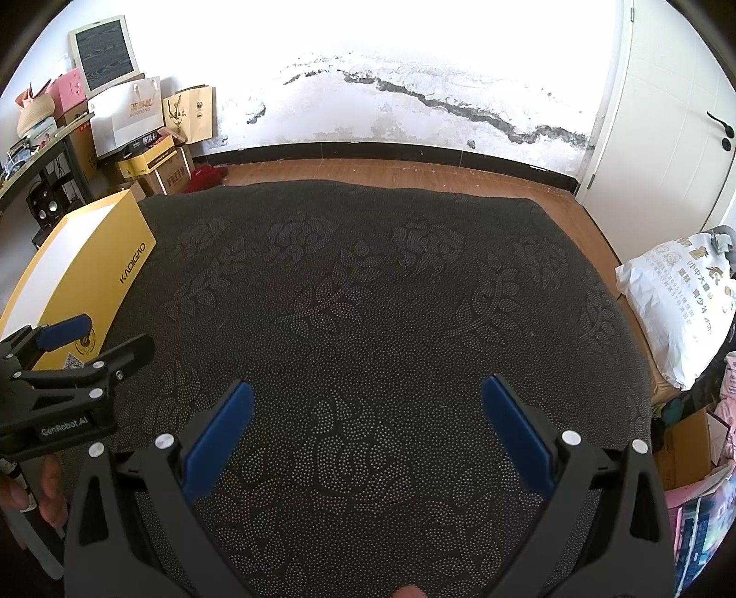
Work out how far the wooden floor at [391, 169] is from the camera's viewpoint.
137.8 cm from the camera.
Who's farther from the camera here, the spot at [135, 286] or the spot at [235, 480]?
the spot at [135, 286]
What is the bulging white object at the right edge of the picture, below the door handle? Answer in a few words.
A white plastic bag with printing
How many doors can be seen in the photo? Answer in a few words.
One door
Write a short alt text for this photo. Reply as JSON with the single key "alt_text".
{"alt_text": "Wide-angle view past dark gripper jaws with blue pads, over a black patterned cloth, towards a white wall with peeling, cracked plaster."}
